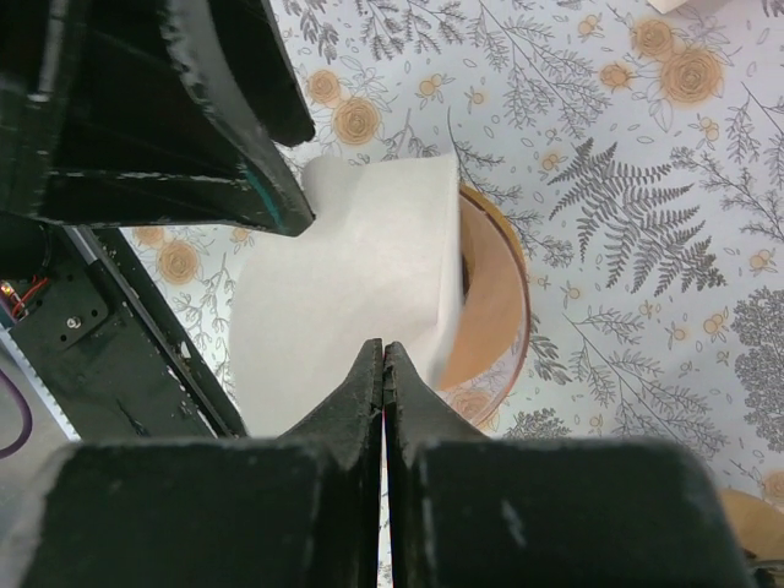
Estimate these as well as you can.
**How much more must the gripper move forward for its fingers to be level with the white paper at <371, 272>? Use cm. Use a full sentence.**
In the pointing direction, the distance still to close between the jaws and the white paper at <371, 272> is 3.4 centimeters.

